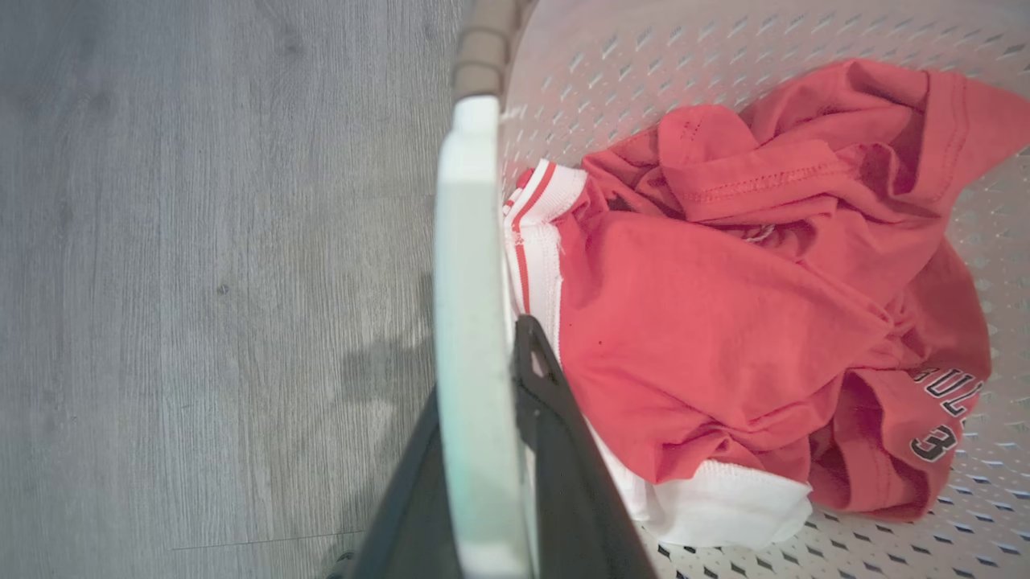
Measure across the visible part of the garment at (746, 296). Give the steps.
Real size ≈ 18.0 cm
Edge pixels: (713, 488), (783, 85)
Size in pixels = sqrt((783 - 713)^2 + (488 - 85)^2) = 409 px
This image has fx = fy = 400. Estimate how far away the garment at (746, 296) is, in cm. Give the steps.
Depth = focal length * real size / size in pixels = 400 * 18.0 / 409 = 17.6 cm
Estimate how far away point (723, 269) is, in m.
0.166
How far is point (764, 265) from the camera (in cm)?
16.4
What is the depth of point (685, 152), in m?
0.171
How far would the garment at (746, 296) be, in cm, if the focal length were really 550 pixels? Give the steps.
Depth = focal length * real size / size in pixels = 550 * 18.0 / 409 = 24.2 cm
